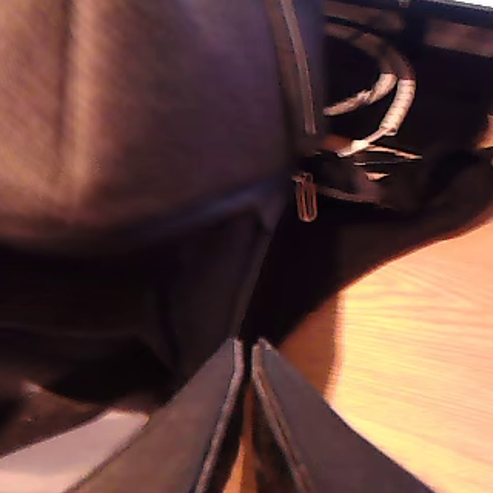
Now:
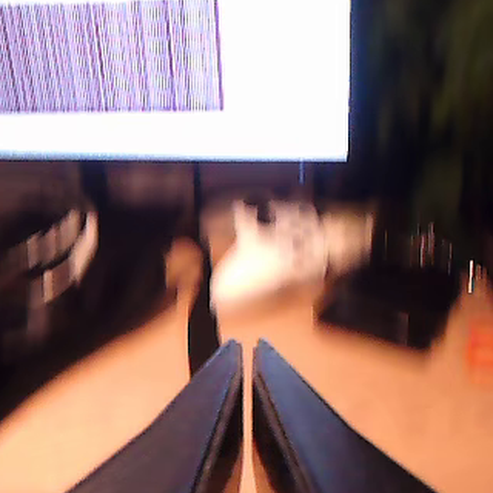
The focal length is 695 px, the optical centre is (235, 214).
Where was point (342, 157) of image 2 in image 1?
out of view
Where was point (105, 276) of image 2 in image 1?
[423, 151]
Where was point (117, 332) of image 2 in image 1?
[438, 217]
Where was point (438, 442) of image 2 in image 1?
out of view
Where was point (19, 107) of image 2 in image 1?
out of view
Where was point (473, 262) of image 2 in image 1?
out of view
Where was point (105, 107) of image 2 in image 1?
out of view
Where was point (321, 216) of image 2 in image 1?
out of view
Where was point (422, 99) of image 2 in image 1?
out of view
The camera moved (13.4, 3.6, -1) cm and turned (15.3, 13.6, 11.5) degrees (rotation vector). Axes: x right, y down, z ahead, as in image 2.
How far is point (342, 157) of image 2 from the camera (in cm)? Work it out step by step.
In image 1: out of view, so can't triangulate
Depth by eye ≈ 57.1 cm
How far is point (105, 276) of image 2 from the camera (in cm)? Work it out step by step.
In image 1: (423, 151)
Lens distortion: small
Corrected for the turn = (423, 151) rotated by (-15.3, -13.6, -11.5) degrees = (257, 318)
Shift in x = 257 − 105 = 152 px
Pixels from centre = 257 − 235 = 22 px
Depth = (focal length × move right − pixels from centre × move ahead) ÷ shift = (695 × 13.4 − 22 × (-1)) ÷ 152 = (9313 − (-22)) ÷ 152 = 9335 ÷ 152 = 61.4 cm
